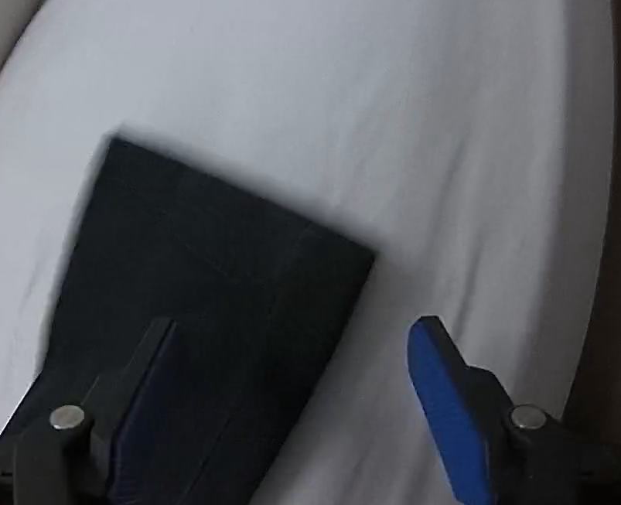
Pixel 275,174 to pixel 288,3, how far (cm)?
Close to 11.6 cm.
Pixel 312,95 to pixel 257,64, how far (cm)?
Close to 5.5 cm.
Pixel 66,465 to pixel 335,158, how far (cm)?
Close to 16.2 cm.
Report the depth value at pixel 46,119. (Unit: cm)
It's roughly 45.7 cm from the lens.
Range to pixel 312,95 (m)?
0.220 m from the camera.
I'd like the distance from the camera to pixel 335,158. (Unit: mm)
About 201 mm from the camera.
